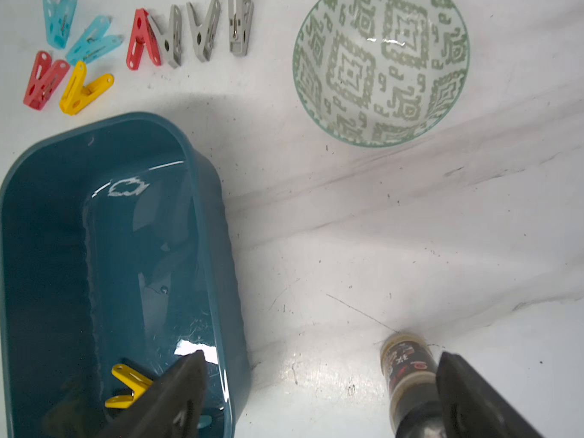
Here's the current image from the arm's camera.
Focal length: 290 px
Under 22 cm from my fingertips to the yellow clothespin near (79, 94)? (Y/N)
N
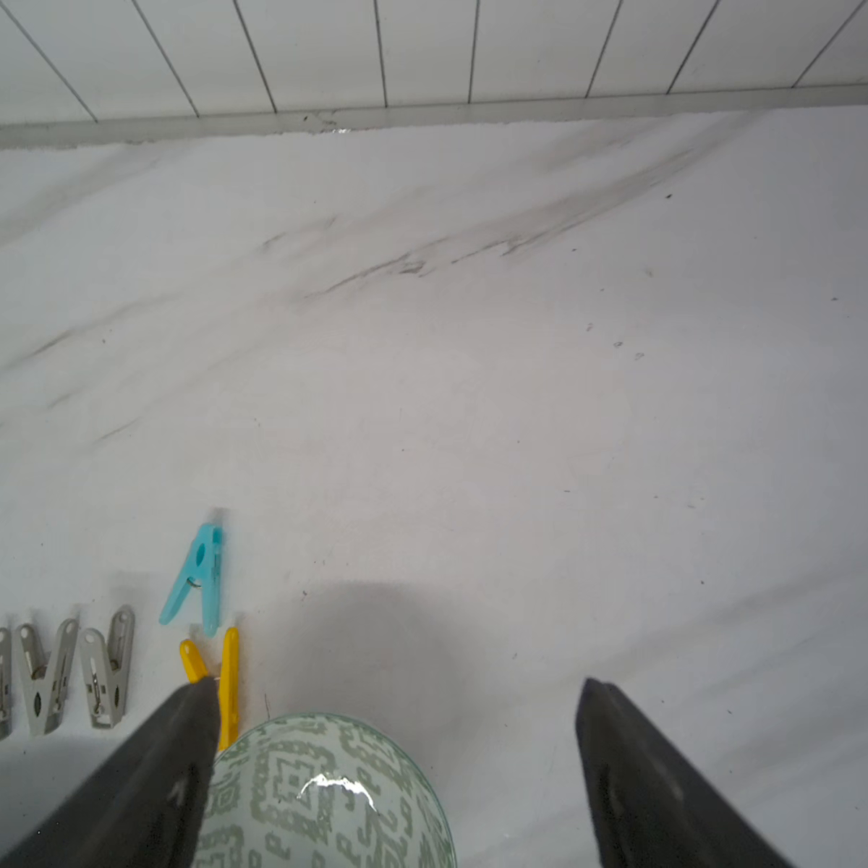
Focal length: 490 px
Under 30 cm from my fingertips to the light-blue clothespin near (206, 552)? (Y/N)
Y
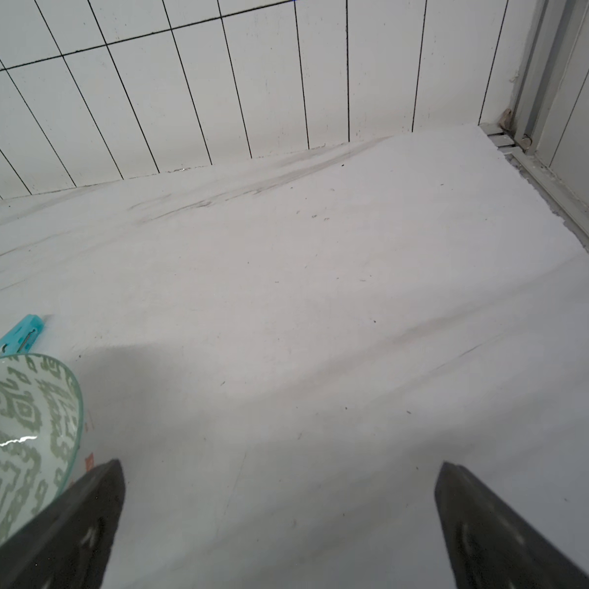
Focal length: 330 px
Under 10 cm from my fingertips to the light blue clothespin? (Y/N)
N
